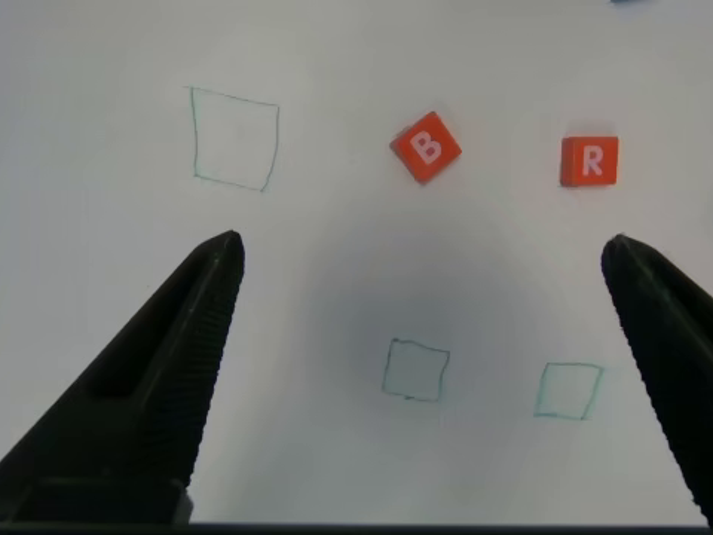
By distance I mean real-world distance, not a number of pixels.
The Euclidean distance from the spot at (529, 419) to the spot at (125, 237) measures 285 millimeters.
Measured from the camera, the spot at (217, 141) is 278 millimeters away.
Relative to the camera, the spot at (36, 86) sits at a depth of 265 millimeters.
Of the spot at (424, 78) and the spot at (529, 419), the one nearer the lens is the spot at (424, 78).
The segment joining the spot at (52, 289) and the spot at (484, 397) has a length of 275 millimeters.
